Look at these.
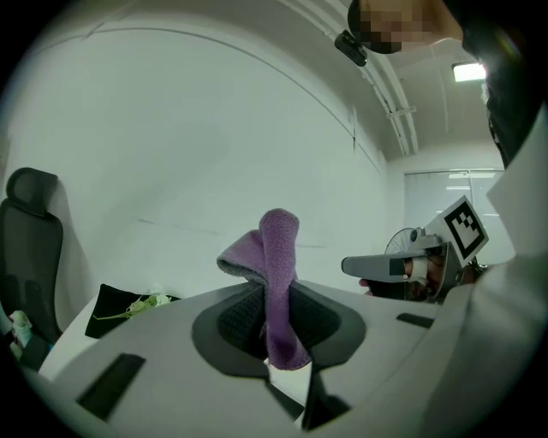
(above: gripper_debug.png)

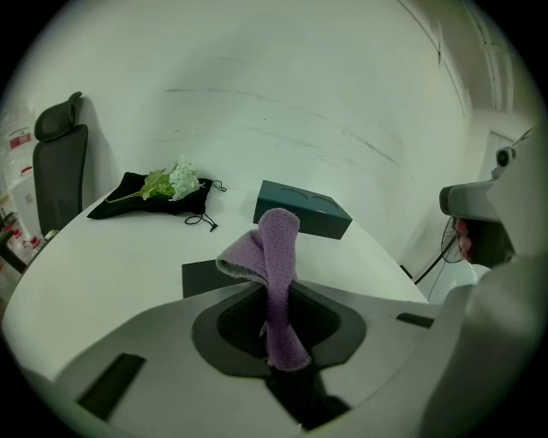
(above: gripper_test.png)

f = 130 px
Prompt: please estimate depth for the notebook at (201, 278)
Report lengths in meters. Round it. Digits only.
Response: 0.15

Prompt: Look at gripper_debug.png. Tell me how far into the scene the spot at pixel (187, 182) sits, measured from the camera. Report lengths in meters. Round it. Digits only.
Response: 0.42

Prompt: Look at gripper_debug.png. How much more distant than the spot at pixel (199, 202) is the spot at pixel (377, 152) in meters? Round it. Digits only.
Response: 0.94

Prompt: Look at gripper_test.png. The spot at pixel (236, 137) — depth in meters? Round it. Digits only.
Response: 0.36

